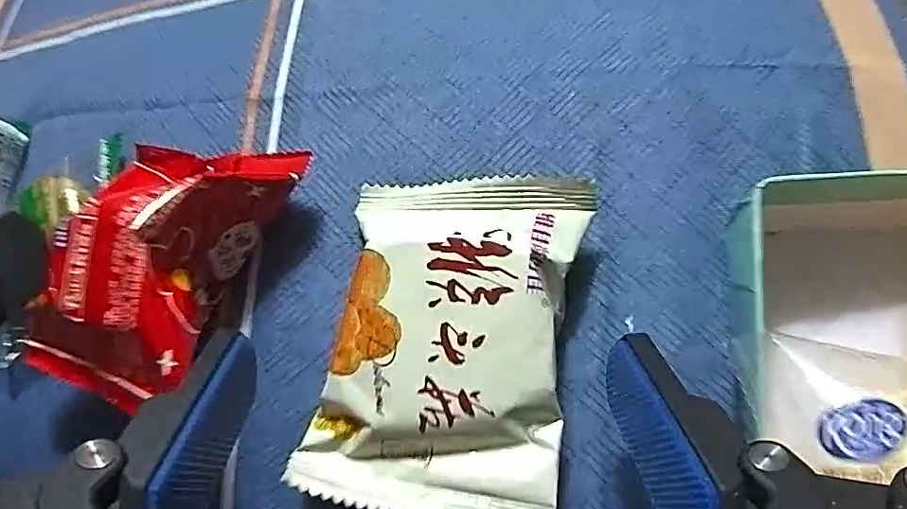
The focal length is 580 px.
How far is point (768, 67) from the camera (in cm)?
16.1
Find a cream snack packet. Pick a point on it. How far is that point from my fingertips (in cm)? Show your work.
Where the fingertips would meet: pixel (429, 340), depth ~ 12.9 cm
Cream snack packet: pixel (439, 417), depth ~ 12.6 cm
Ahead = object depth - fingertip depth = 12.6 - 12.9 = -0.3 cm
Right of the fingertips ~ 0.2 cm
Down from the fingertips ~ 1.8 cm
Total distance = sqrt(ahead**2 + right**2 + down**2) = sqrt((-0.3)**2 + 0.2**2 + 1.8**2) = 1.8 cm
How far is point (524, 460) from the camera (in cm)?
12.2
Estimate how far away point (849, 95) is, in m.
0.150
